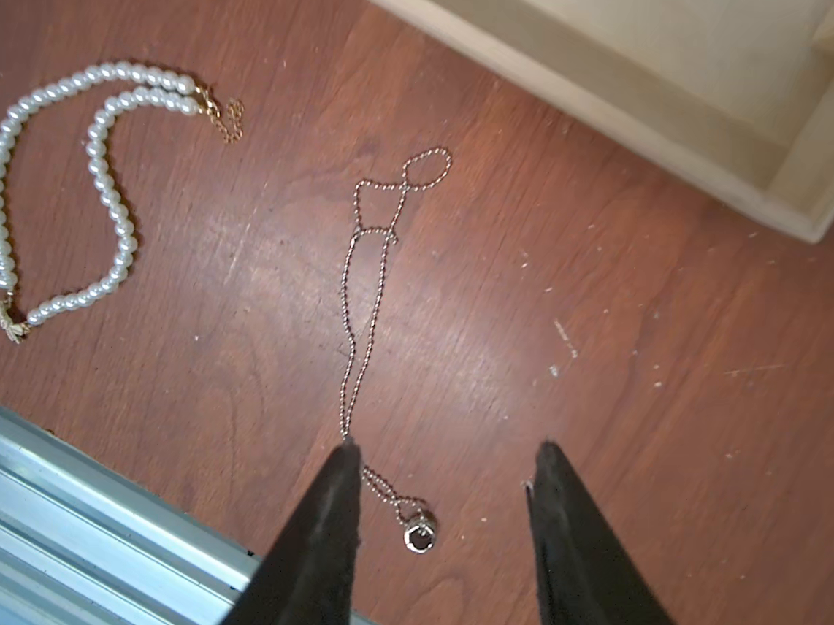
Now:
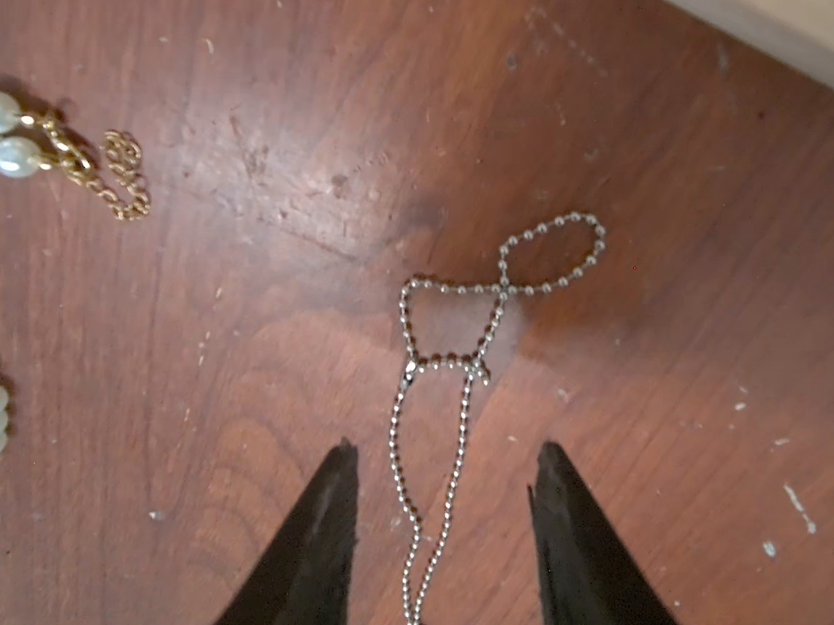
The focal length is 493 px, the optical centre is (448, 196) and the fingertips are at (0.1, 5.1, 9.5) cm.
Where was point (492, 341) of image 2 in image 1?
[398, 218]
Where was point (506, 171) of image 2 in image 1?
[407, 128]
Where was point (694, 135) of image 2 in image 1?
[487, 115]
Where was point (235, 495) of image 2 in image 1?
[249, 322]
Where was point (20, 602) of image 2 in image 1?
[89, 415]
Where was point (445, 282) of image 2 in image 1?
[377, 183]
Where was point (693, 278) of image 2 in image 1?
[494, 186]
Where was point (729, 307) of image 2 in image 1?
[512, 203]
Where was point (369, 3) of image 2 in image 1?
[353, 52]
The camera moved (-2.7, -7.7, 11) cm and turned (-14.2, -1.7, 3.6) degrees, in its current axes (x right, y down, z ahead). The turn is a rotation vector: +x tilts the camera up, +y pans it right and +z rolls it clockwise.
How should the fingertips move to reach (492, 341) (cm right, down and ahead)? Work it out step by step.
Same point in image 1: (398, 218)
Lens distortion: small
Without the rotation = (398, 218) rotated by (14.2, 1.7, -3.6) degrees = (410, 97)
Shift in y = 97 - 341 = -244 px
Pixels from centre = 97 - 196 = -99 px
Depth = (focal length * move down - pixels from centre * move ahead) / shift = (493 * (-7.7) - (-99) * 11) / (-244) = (-3796.1 - (-1089)) / (-244) = -2707.1 / (-244) = 11.1 cm
Right of the camera ≈ 1.0 cm
Down from the camera ≈ 3.0 cm
From the fingertips = (right, down, depth) - fingertips = (1.0, 3.0, 11.1) - (0.1, 5.1, 9.5) = (0.9, -2.1, 1.6) cm
Is that point where the fingertips would close? no
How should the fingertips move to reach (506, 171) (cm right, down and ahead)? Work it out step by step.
Same point in image 1: (407, 128)
Lens distortion: small
Without the rotation = (407, 128) rotated by (14.2, 1.7, -3.6) degrees = (411, -1)
Shift in y = -1 - 171 = -172 px
Pixels from centre = -1 - 196 = -197 px
Depth = (focal length * move down - pixels from centre * move ahead) / shift = (493 * (-7.7) - (-197) * 11) / (-172) = (-3796.1 - (-2167)) / (-172) = -1629.1 / (-172) = 9.5 cm
Right of the camera = (x - centre x) * depth / focal length = (506 - 448) * 9.5 / 493 = 1.1 cm
Down from the camera = (y - centre y) * depth / focal length = (171 - 196) * 9.5 / 493 = -0.5 cm
From the fingertips = (right, down, depth) - fingertips = (1.1, -0.5, 9.5) - (0.1, 5.1, 9.5) = (1.0, -5.6, 0.0) cm
Is that point where the fingertips would close? no
